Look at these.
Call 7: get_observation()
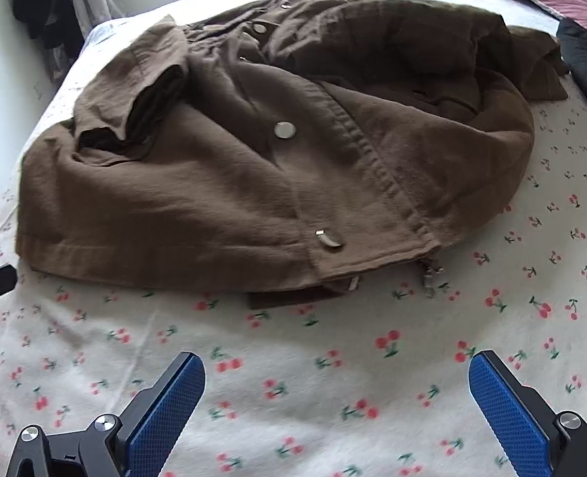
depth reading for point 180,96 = 28.1cm
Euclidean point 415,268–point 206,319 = 13.2cm
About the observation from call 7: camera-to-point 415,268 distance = 18.7cm
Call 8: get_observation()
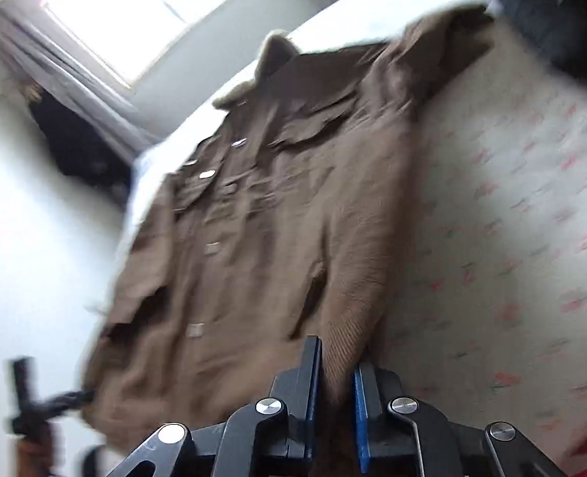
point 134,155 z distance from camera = 211.2cm
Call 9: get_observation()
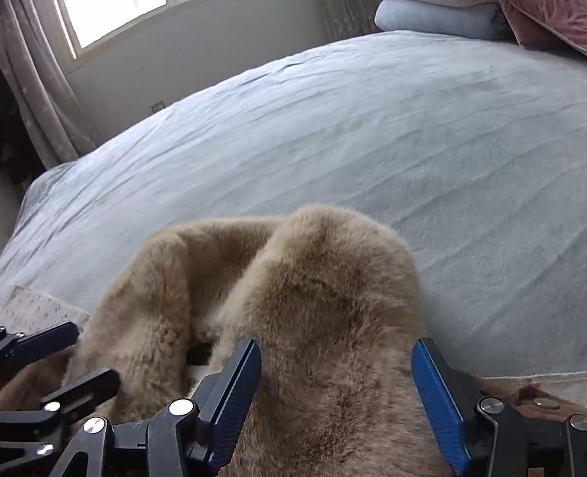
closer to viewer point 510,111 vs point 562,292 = Point 562,292
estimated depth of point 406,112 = 43.8cm
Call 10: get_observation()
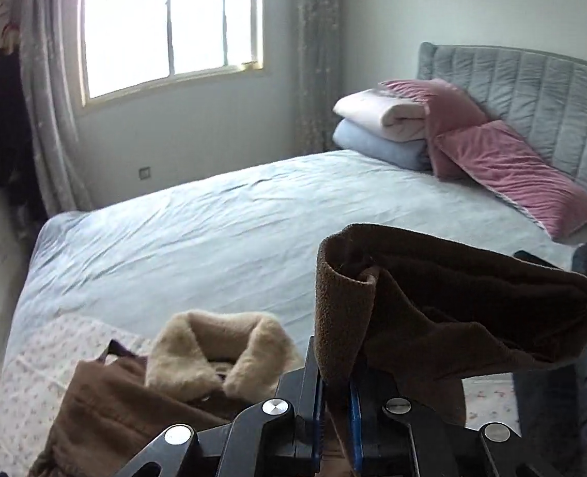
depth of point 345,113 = 154.3cm
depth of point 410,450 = 5.8cm
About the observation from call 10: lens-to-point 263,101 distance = 221.7cm
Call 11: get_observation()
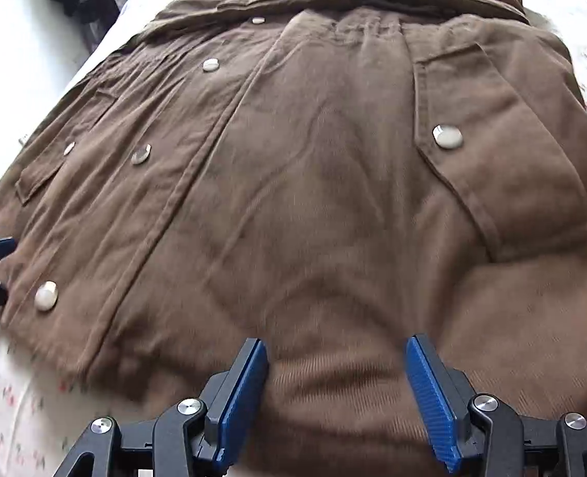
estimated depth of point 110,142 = 20.1cm
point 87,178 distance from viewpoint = 18.0cm
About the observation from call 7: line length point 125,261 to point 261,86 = 17.8cm
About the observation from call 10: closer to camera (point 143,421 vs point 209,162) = Point 143,421
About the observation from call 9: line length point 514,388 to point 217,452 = 15.4cm
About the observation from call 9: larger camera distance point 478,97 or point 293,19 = Point 293,19
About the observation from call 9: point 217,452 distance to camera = 6.6cm
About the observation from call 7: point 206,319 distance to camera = 18.3cm
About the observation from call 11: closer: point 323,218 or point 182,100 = Point 323,218
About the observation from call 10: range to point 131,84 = 185.6cm
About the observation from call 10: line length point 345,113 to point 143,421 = 155.1cm
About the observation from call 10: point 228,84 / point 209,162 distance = 57.9cm
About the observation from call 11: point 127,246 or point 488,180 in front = Point 488,180
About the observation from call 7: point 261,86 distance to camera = 25.5cm
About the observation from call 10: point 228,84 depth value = 205.1cm
